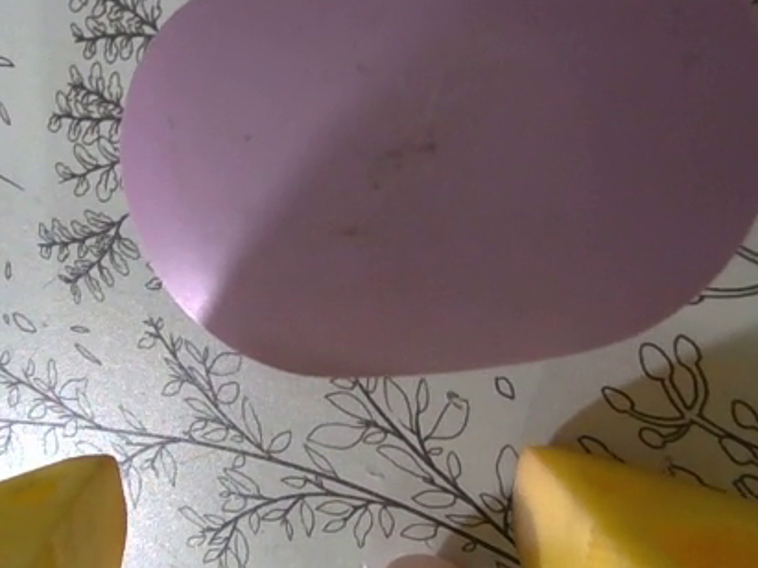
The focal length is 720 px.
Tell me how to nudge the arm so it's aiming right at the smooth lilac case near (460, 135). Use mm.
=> right by 10 mm, up by 54 mm
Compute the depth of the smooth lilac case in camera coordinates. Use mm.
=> around 56 mm
